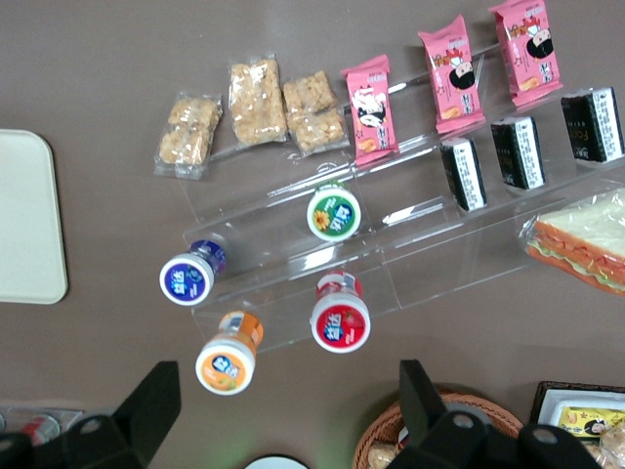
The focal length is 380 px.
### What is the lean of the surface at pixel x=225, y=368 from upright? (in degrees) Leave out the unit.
89

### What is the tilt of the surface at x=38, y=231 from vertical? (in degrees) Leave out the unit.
90

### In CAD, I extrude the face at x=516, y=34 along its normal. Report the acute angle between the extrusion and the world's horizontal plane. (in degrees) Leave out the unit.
87

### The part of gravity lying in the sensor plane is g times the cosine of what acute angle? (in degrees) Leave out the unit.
76

